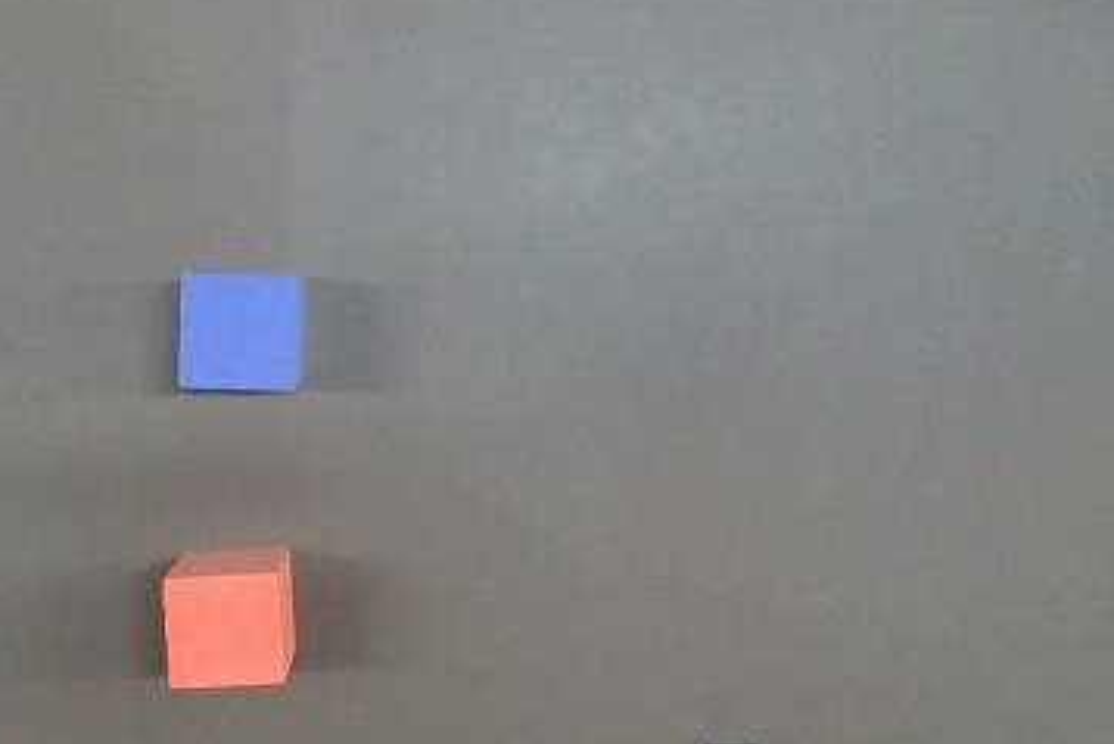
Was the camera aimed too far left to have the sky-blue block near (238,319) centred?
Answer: no
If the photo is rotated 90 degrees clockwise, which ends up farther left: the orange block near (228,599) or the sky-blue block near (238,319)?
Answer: the orange block
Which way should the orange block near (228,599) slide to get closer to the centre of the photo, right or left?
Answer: right
